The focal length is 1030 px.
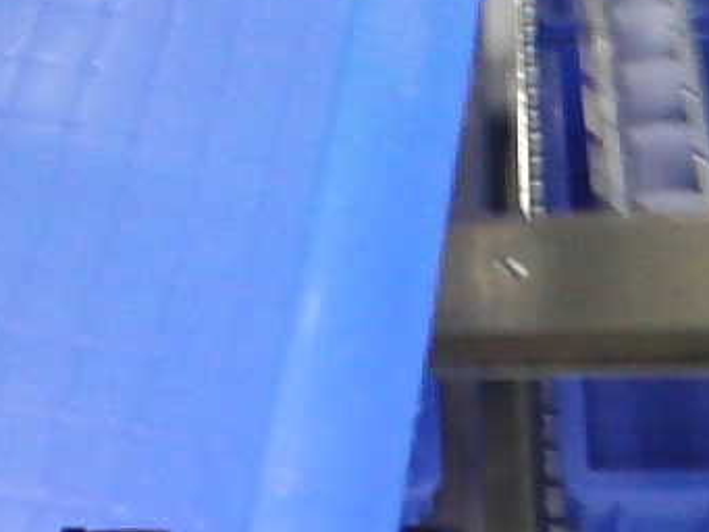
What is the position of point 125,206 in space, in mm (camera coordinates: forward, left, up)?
(282, 63, 17)

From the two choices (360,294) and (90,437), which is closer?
(360,294)

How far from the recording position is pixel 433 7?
0.545 feet

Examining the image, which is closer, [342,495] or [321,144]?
[342,495]

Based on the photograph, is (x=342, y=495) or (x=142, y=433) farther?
(x=142, y=433)

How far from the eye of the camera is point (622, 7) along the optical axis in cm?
47.9

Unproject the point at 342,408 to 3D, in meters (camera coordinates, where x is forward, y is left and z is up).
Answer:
(0.120, 0.001, -0.017)

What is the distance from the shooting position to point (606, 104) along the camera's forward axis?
447 mm

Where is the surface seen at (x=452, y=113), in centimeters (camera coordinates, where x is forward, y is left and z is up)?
(15.9, -1.5, 2.3)

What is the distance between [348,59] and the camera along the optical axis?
168 mm

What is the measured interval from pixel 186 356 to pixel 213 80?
0.09 meters

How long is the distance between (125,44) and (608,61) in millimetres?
235

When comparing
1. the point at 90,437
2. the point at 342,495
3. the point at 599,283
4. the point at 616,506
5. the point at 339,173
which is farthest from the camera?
the point at 616,506

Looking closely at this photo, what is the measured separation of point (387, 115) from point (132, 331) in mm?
135

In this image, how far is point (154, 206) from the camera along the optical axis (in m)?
0.28

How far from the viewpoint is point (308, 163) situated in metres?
0.29

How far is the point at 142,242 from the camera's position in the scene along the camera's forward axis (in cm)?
27.6

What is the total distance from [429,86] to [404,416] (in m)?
0.06

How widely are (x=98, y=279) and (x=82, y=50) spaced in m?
0.08

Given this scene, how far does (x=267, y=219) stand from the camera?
28.5cm

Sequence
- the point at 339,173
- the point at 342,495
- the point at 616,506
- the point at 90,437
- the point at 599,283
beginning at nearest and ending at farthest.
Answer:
the point at 342,495, the point at 339,173, the point at 90,437, the point at 599,283, the point at 616,506

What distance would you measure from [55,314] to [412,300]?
0.15 meters

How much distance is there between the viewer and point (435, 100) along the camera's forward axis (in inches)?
6.24
